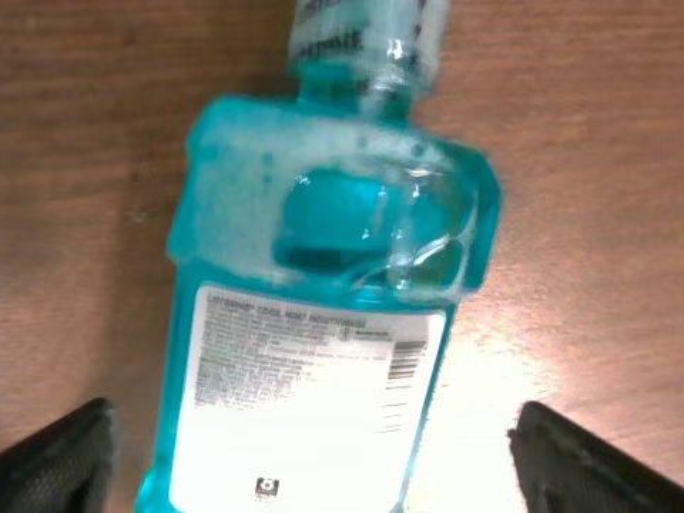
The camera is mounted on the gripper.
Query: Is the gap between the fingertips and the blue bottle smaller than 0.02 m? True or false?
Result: false
